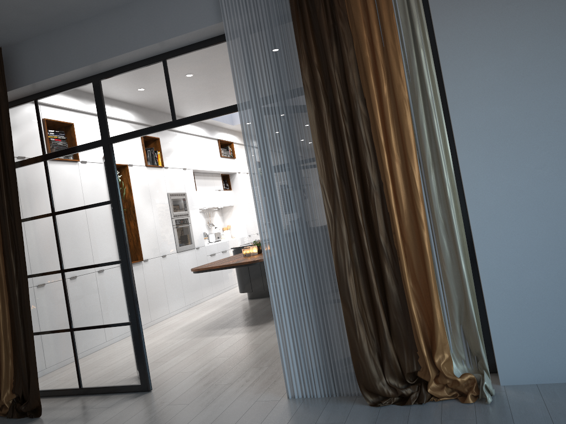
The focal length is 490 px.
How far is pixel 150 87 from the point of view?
4.00 m

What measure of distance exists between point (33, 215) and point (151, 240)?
312 centimetres

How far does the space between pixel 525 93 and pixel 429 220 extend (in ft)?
3.08

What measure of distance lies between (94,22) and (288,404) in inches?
127

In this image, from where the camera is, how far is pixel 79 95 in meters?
4.23

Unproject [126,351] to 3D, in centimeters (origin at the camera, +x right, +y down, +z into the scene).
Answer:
(-132, 129, 413)

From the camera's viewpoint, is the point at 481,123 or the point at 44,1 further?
the point at 44,1

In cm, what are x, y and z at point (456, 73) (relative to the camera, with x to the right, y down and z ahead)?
(107, -78, 303)

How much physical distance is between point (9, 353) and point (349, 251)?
3.06m

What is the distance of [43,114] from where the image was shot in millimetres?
4364

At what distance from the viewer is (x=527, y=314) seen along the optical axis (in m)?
2.93

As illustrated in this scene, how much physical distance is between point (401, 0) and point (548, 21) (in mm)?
863

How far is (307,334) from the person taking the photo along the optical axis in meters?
3.31

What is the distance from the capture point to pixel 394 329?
305 centimetres

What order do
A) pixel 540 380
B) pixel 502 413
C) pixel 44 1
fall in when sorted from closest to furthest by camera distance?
pixel 502 413 < pixel 540 380 < pixel 44 1

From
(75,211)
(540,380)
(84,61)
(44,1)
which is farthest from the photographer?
(75,211)

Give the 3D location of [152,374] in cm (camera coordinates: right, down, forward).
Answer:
(-122, 163, 456)

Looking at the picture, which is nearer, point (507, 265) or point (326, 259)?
point (507, 265)

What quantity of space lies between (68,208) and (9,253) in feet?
1.90

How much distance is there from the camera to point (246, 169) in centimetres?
1149

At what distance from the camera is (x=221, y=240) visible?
34.5 ft

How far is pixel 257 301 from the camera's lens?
7.70 m

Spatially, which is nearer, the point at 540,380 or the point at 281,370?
the point at 540,380
